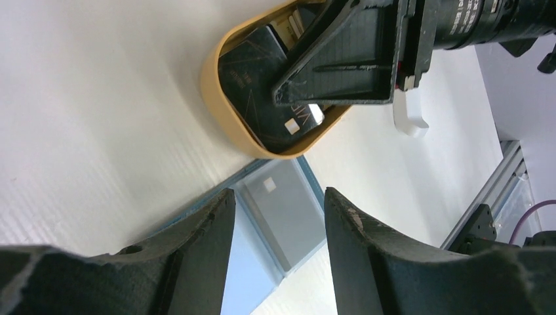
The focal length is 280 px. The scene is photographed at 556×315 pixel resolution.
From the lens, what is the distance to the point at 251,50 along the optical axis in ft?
0.699

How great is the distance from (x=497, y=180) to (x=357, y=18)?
1.652ft

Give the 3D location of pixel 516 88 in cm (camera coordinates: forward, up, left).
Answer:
(53.4, 13.2, -44.7)

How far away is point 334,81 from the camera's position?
0.624 ft

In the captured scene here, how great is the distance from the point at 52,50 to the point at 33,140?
56mm

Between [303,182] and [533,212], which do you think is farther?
[533,212]

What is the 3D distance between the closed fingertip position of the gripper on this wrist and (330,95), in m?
0.084

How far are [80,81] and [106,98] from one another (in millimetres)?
17

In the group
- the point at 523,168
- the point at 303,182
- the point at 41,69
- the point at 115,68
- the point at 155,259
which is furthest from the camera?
the point at 523,168

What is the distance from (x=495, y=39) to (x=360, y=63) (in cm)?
9.8

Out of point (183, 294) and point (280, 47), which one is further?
point (280, 47)

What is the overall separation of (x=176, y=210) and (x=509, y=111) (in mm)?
655

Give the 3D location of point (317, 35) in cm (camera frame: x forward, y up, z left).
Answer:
(20.7, 9.0, -2.5)

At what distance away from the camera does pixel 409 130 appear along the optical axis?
33.8 centimetres

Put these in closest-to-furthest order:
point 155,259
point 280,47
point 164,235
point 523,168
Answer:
point 155,259 < point 164,235 < point 280,47 < point 523,168

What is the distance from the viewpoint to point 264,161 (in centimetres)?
24.0

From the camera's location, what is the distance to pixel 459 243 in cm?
41.2

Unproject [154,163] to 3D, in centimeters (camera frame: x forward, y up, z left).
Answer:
(19.8, -0.3, 9.0)

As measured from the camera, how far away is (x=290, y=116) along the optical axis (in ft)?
0.740

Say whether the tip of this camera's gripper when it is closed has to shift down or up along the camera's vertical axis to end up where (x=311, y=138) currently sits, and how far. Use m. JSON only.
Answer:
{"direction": "up", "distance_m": 0.035}

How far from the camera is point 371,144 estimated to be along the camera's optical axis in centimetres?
32.5

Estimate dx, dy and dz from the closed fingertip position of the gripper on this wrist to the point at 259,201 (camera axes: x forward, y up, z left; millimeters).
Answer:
(83, -16, 16)

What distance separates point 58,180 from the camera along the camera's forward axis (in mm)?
169

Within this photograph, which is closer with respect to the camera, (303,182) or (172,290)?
(172,290)

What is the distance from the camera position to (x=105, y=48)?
0.184m

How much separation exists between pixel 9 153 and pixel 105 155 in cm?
4.6

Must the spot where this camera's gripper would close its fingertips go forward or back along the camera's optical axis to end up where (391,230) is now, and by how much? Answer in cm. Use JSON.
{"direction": "back", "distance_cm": 6.0}
